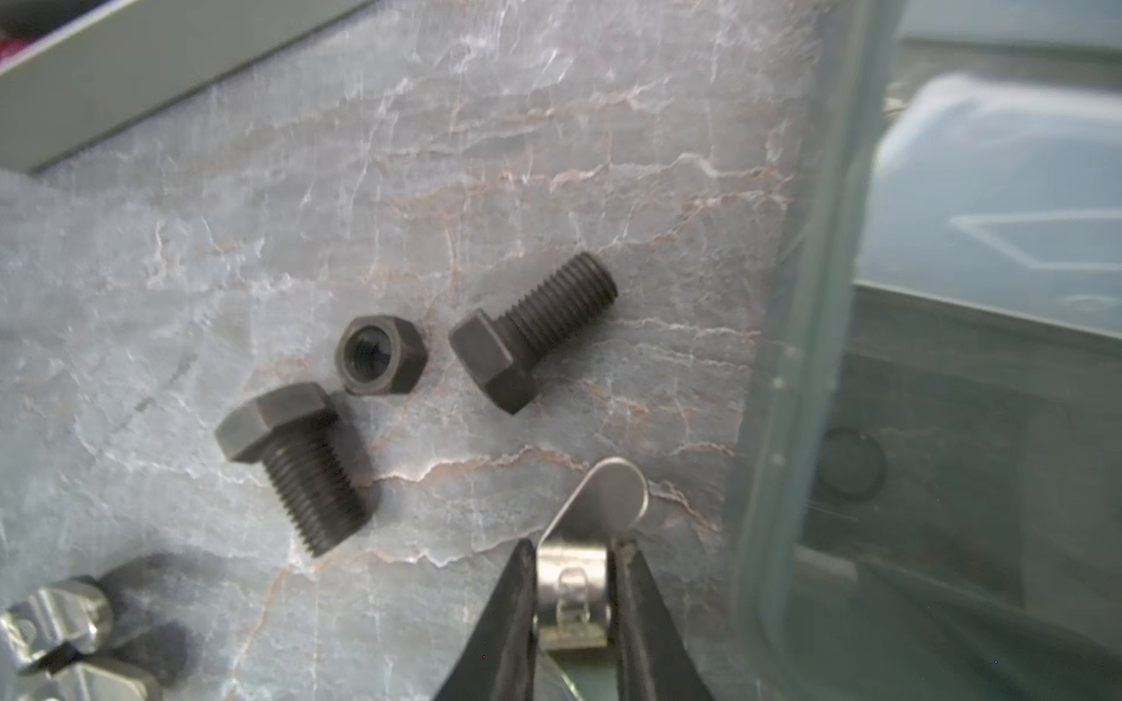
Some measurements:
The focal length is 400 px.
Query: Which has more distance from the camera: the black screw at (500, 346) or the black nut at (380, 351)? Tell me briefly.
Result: The black nut sits farther back.
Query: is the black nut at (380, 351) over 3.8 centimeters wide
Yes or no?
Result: no
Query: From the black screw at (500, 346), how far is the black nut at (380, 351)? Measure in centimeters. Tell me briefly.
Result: I get 4.7 centimeters.
